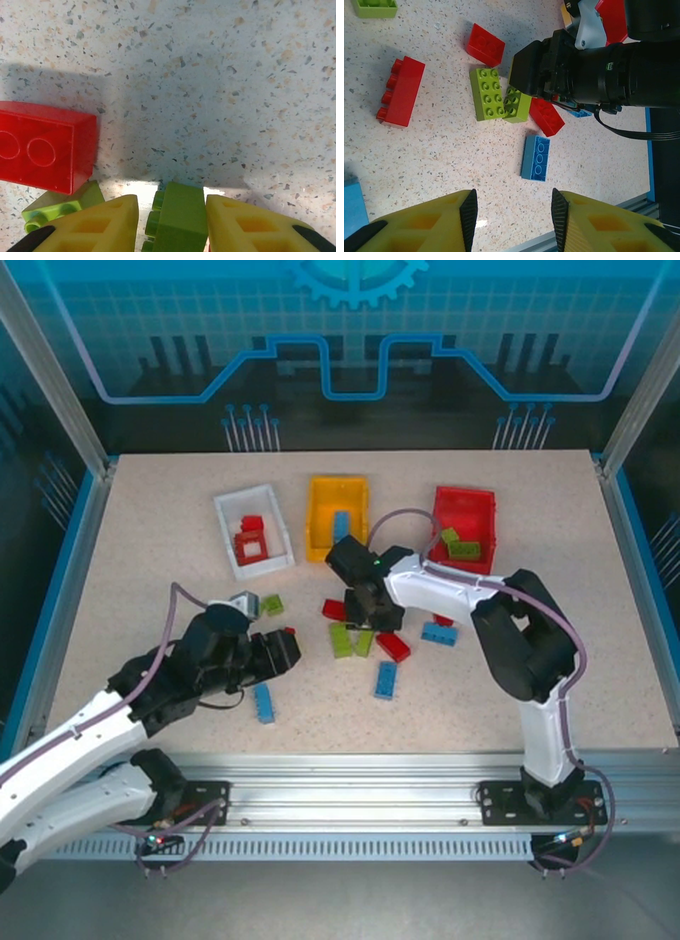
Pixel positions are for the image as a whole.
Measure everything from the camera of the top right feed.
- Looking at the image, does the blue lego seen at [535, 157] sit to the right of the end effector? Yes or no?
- Yes.
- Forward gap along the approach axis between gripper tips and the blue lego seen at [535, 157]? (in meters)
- 0.177 meters.
